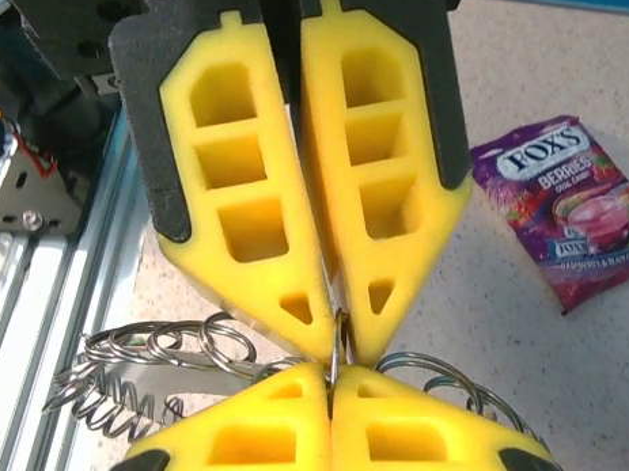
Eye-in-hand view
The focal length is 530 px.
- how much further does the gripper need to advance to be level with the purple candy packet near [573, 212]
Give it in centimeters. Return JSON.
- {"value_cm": 31.9}
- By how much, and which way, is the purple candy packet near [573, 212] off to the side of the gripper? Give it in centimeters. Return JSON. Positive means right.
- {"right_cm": 20.4}
